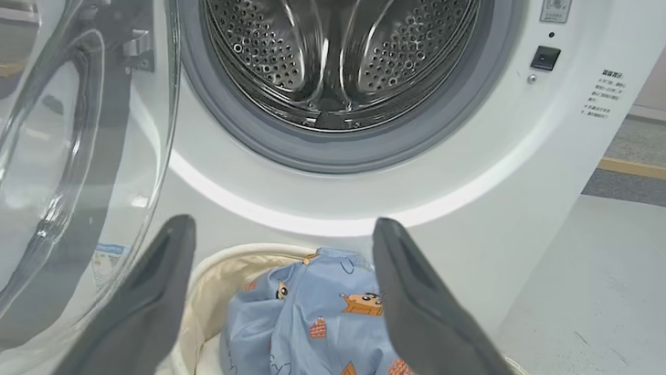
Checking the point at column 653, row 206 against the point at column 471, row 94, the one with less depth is the point at column 471, row 94.
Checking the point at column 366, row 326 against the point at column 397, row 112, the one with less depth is the point at column 366, row 326.
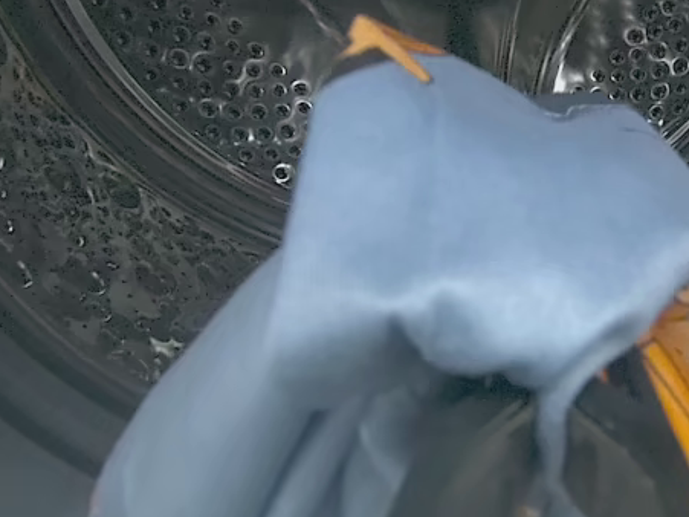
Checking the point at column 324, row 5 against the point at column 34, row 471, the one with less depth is the point at column 34, row 471.
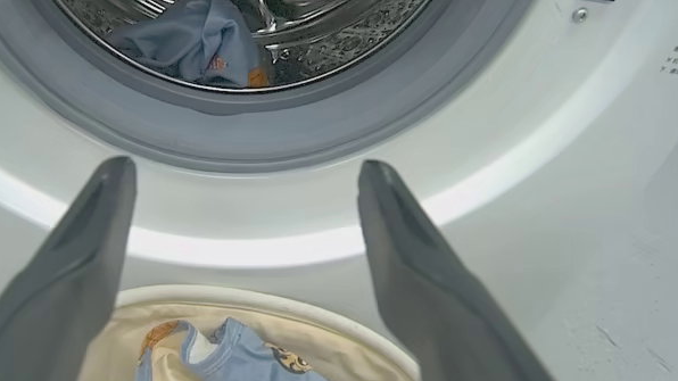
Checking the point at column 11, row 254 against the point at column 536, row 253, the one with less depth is the point at column 11, row 254.
